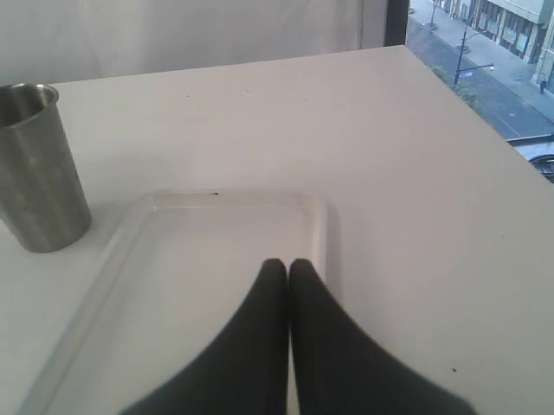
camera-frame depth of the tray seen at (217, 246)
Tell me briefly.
Approximately 14.7 inches.
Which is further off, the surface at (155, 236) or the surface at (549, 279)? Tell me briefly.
Probably the surface at (155, 236).
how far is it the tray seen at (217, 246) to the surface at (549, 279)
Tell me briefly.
It comes to 10.3 inches.
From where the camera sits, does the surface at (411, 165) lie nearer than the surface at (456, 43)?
Yes.
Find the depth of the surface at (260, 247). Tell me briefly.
That's 14.5 inches.
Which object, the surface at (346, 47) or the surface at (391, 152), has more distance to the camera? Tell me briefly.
Probably the surface at (346, 47).
